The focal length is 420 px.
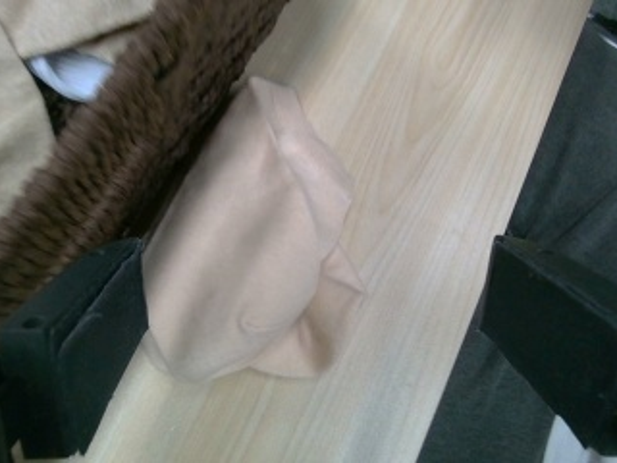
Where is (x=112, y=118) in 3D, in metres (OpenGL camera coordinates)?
(-0.044, 0.025, -0.090)

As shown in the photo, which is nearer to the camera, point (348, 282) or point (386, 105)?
point (348, 282)

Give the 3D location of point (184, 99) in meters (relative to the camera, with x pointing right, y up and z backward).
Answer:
(-0.040, 0.042, -0.130)

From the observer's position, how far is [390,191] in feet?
0.740

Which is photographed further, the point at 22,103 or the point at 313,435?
the point at 313,435

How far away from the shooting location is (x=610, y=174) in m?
0.340

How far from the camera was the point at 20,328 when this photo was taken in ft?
0.186

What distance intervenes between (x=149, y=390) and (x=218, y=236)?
0.075 m

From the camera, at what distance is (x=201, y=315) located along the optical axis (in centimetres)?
18.8

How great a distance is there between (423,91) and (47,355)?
23.1cm

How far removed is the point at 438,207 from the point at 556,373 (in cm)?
15.9

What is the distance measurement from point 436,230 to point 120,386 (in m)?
0.173

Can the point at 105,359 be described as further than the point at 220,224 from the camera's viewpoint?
No

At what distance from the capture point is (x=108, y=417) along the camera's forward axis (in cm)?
17.3

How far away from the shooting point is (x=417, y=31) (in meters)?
0.246

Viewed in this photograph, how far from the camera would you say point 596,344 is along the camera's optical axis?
0.071 meters

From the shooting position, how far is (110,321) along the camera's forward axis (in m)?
0.076

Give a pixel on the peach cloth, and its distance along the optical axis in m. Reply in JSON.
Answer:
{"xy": [251, 240], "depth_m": 0.201}
